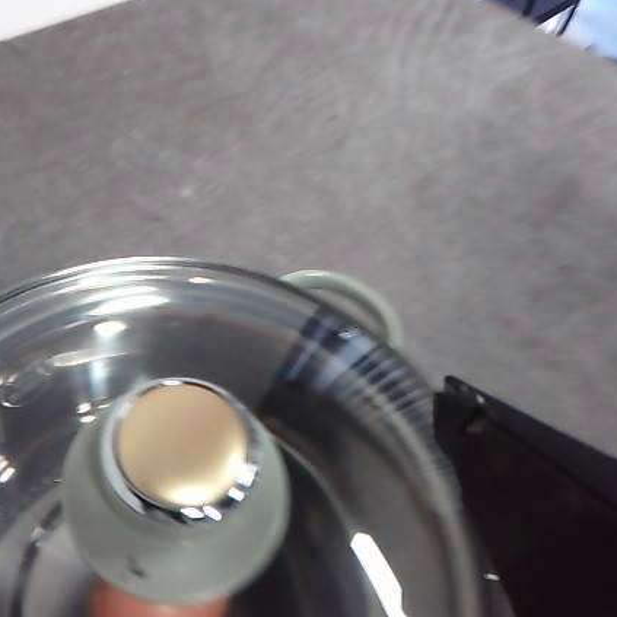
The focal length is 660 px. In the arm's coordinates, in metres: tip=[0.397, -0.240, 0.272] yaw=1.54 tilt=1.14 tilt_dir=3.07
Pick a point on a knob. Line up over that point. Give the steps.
Knob: pixel (184, 477)
Spot straight below the gripper: (196, 561)
Offset right in the image ≈ -0.005 m
Offset up in the image ≈ 0.017 m
Image right, in the arm's axes = (cos(yaw), sin(yaw)) = (cos(1.54), sin(1.54)) = (0.031, 1.000)
Image up, in the arm's axes = (-sin(yaw), cos(yaw)) = (-1.000, 0.031)
Move = offset right × image right + offset up × image up = -0.005 × (0.031, 1.000) + 0.017 × (-1.000, 0.031) = (-0.017, -0.004) m
Goal = tip + move = (0.397, -0.240) + (-0.017, -0.004) = (0.380, -0.244) m
Distance to move = √((-0.017)² + (-0.004)²) = 0.017 m
Already lined up (within 0.02 m)? 0.017 < 0.02, so yes
